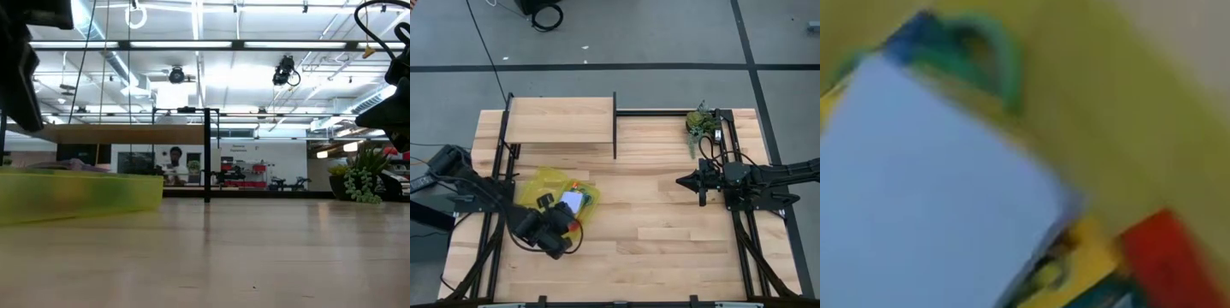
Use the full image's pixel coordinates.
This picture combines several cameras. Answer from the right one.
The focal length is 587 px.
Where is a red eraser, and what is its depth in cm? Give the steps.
Location: (1177, 276)
Opposite edges: (1155, 306), (1208, 275)
Apparent span = √((1208 - 1155)² + (306 - 275)²) = 61 px
Actual span ≈ 1.9 cm
Distance from the camera = focal length · actual span / apparent span = 587 · 1.9 / 61 = 18.3 cm
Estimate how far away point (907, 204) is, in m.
0.168
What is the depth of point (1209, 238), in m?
0.201
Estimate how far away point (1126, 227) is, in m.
0.200
